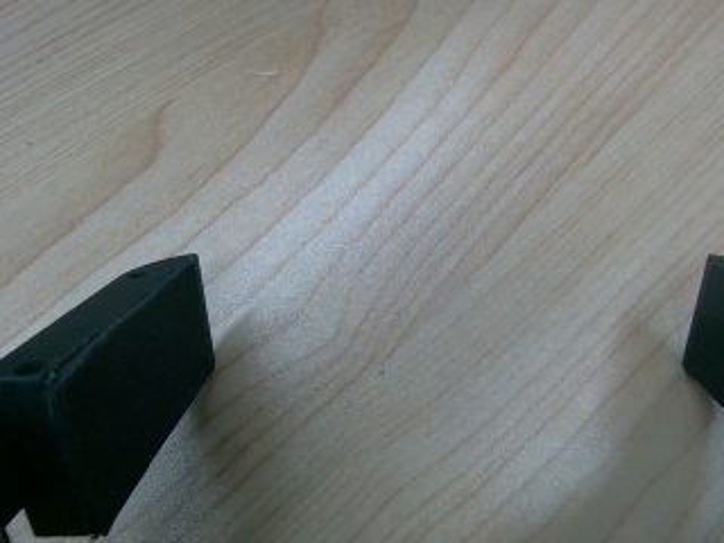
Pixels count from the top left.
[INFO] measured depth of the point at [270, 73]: 13.8 centimetres.
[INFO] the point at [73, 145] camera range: 13.3 centimetres.
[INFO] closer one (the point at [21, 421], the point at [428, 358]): The point at [21, 421].
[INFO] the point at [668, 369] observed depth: 9.5 centimetres.
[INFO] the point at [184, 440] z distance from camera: 9.9 centimetres.
